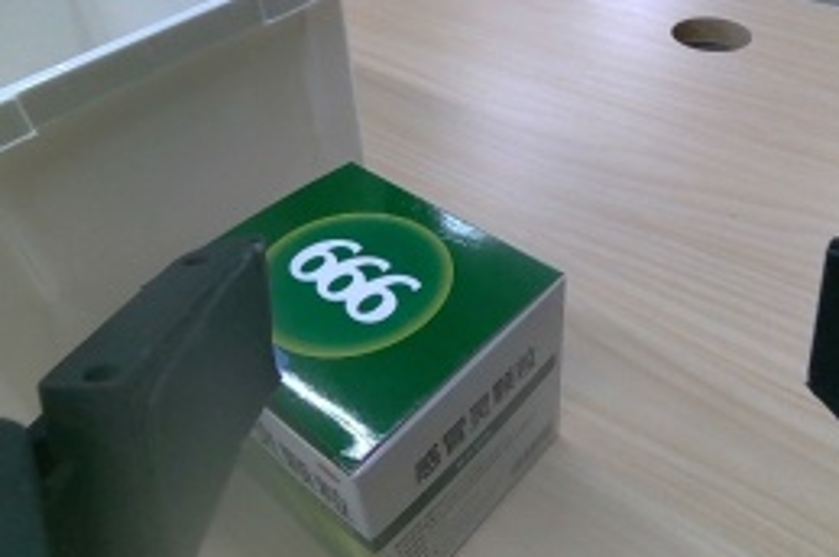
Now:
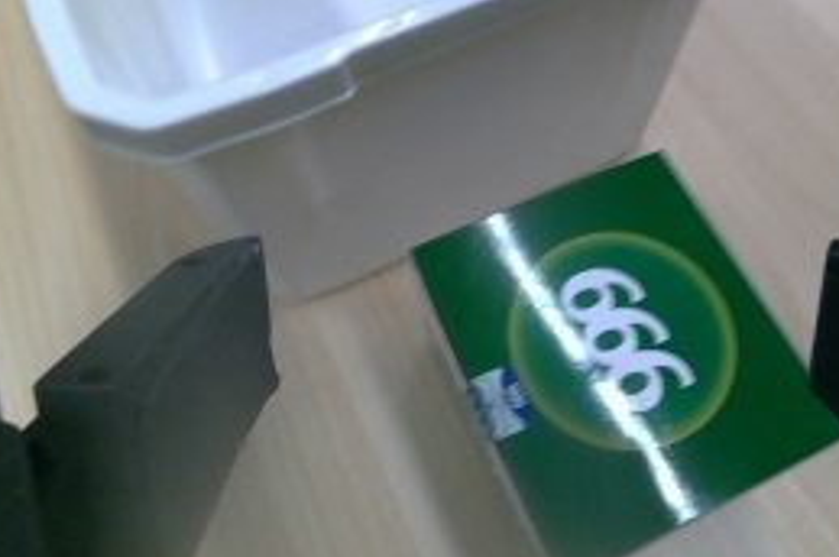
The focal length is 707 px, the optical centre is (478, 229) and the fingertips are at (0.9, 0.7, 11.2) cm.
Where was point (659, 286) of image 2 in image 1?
[374, 238]
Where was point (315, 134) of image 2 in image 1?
[13, 193]
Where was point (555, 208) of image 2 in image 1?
[266, 219]
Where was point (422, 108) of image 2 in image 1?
[122, 169]
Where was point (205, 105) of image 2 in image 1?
out of view
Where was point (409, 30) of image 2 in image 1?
[76, 70]
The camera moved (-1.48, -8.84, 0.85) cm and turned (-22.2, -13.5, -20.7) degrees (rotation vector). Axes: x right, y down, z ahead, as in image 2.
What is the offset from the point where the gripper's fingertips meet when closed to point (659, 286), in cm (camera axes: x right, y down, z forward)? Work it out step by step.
Match in image 1: (374, 238)
Lens distortion: small
With the camera's turn undone = (374, 238) rotated by (22.2, 13.5, 20.7) degrees = (595, -53)
Parallax in y = -53 − 286 = -339 px
Pixels from centre = -53 − 229 = -282 px
Depth = (focal length × move down − pixels from centre × move ahead) / parallax = (707 × (-8.84) − (-282) × 0.85) / (-339) = (-6249.88 − (-239.7)) / (-339) = -6010.18 / (-339) = 17.7 cm
Right of the camera = (x − centre x) × depth / focal length = (659 − 478) × 17.7 / 707 = 4.5 cm
Down from the camera = (y − centre y) × depth / focal length = (286 − 229) × 17.7 / 707 = 1.4 cm
Offset = (right, down, depth) − fingertips = (4.5, 1.4, 17.7) − (0.9, 0.7, 11.2) = (3.6, 0.7, 6.5) cm
Is that point where the fingertips would close? no
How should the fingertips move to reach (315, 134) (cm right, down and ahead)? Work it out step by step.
Match in image 1: (13, 193)
Lens distortion: small
With the camera's turn undone = (13, 193) rotated by (22.2, 13.5, 20.7) degrees = (267, -220)
Parallax in y = -220 − 134 = -354 px
Pixels from centre = -220 − 229 = -449 px
Depth = (focal length × move down − pixels from centre × move ahead) / parallax = (707 × (-8.84) − (-449) × 0.85) / (-354) = (-6249.88 − (-381.65)) / (-354) = -5868.23 / (-354) = 16.6 cm
Right of the camera = (x − centre x) × depth / focal length = (315 − 478) × 16.6 / 707 = -3.8 cm
Down from the camera = (y − centre y) × depth / focal length = (134 − 229) × 16.6 / 707 = -2.2 cm
Offset = (right, down, depth) − fingertips = (-3.8, -2.2, 16.6) − (0.9, 0.7, 11.2) = (-4.7, -2.9, 5.4) cm
Is that point where the fingertips would close? no
